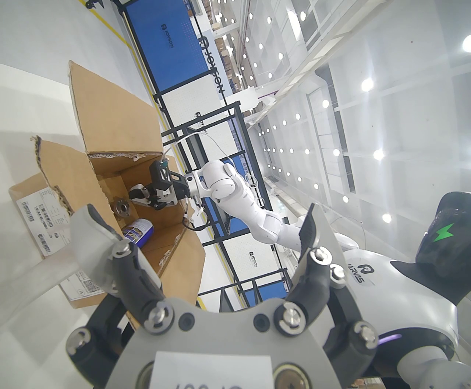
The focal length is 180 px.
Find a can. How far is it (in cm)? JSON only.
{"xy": [138, 229], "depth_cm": 44.7}
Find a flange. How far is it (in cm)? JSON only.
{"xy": [122, 208], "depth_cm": 48.9}
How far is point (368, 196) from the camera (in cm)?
453.2
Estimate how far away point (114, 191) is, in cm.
48.8
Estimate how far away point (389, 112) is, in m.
3.583
